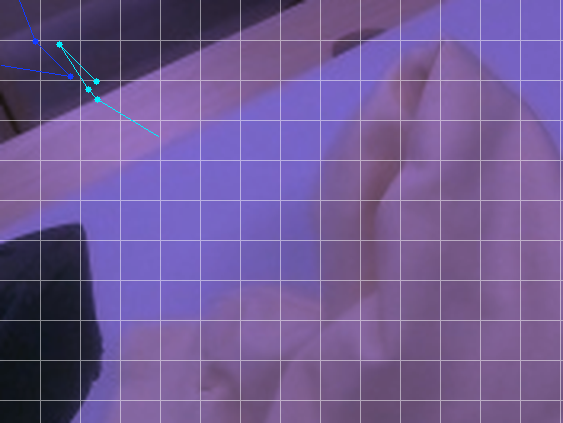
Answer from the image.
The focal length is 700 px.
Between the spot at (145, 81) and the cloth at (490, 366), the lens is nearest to the cloth at (490, 366).
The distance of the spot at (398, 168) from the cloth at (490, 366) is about 5.4 centimetres.
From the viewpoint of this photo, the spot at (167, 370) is 24.3 centimetres away.
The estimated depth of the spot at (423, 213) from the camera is 16.3 centimetres.
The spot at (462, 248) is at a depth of 16.2 centimetres.
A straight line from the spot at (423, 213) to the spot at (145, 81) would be 32.3 centimetres long.
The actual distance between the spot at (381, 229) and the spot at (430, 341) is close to 2.9 centimetres.
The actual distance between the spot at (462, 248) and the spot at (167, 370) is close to 12.3 centimetres.
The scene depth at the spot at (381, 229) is 16.7 centimetres.
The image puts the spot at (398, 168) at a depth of 17.7 centimetres.
